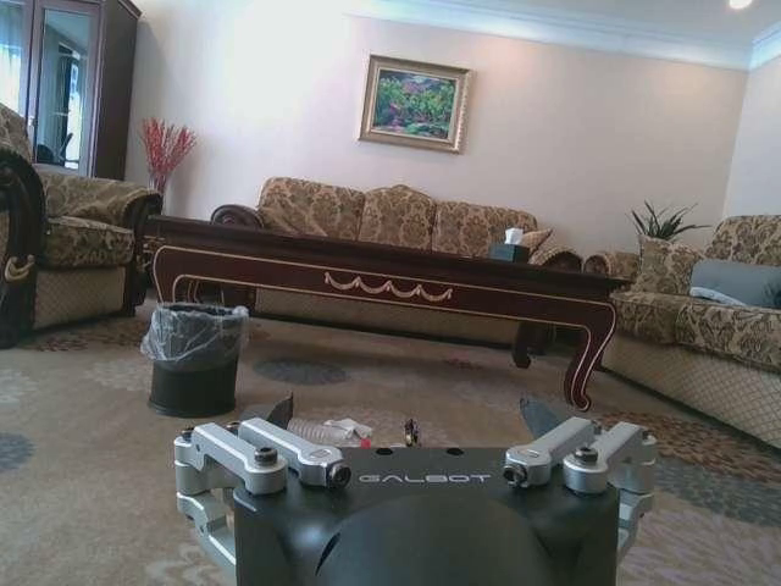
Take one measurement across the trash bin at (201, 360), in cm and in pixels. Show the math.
Real size: about 20.9 cm
Opposite edges: (151, 358), (237, 363)
Size in the image = sqrt((237 - 151)^2 + (363 - 358)^2) = 86 px
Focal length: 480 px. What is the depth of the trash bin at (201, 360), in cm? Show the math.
Distance from the camera = focal length * real size / size in the image = 480 * 20.9 / 86 = 116.7 cm
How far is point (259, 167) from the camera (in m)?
3.65
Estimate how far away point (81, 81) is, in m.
3.23
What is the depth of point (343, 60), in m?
3.60
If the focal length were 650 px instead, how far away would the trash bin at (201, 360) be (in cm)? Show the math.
Distance from the camera = focal length * real size / size in the image = 650 * 20.9 / 86 = 158.0 cm
